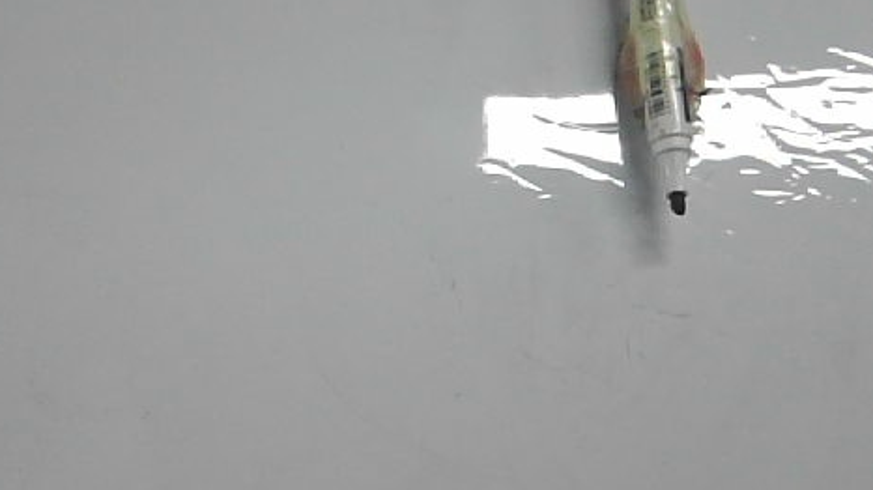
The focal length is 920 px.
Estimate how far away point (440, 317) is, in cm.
31.4
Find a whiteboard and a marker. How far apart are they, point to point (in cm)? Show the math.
Whiteboard: at (245, 227), depth ≈ 32.5 cm
Marker: at (660, 72), depth ≈ 31.5 cm
Difference across the image ≈ 15.2 cm
Depth difference = 32.5 - 31.5 = 1.0 cm
Straight-line distance = √(difference across the image² + depth difference²) = √(15.2² + 1.0²) = 15.2 cm
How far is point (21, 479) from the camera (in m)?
0.300
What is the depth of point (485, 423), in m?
0.303
